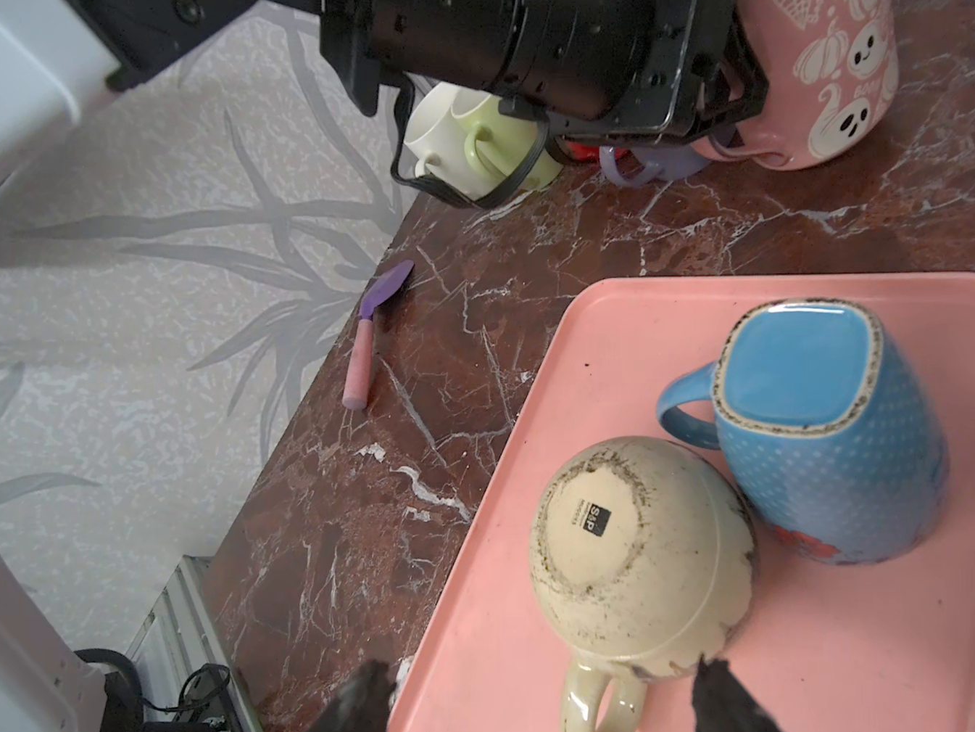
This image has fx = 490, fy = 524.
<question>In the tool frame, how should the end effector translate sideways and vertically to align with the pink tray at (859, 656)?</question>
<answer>Right: 13.8 cm and down: 9.2 cm.</answer>
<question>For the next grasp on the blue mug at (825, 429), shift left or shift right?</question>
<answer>Right.</answer>
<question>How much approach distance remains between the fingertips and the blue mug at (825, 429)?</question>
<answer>6.9 cm.</answer>
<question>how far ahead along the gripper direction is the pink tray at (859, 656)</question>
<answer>7.5 cm.</answer>
